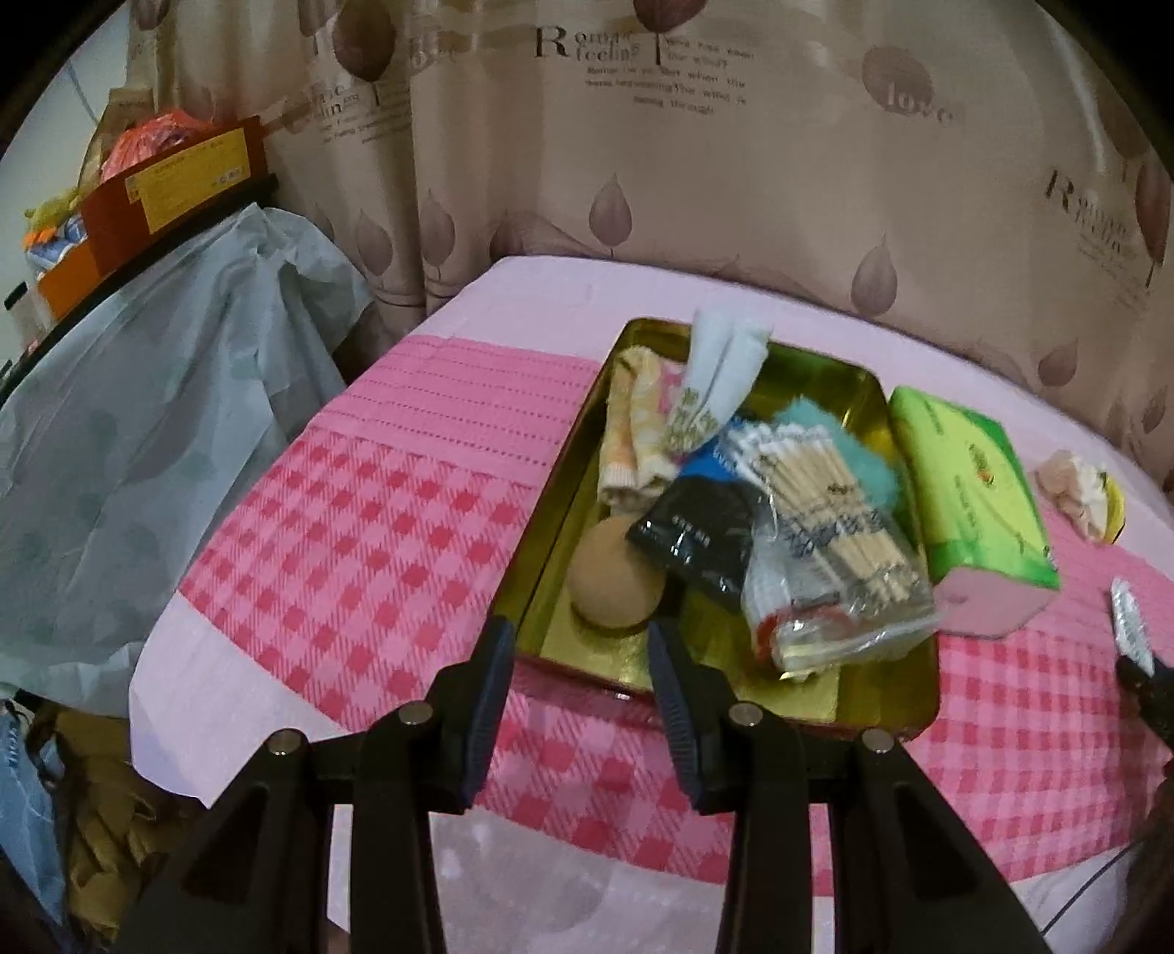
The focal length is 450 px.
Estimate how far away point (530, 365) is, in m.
0.33
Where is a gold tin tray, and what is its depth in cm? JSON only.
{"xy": [894, 697], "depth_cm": 14.2}
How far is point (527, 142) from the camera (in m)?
0.38
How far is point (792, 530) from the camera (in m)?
0.17
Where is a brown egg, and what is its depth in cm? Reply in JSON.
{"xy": [613, 588], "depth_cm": 17.2}
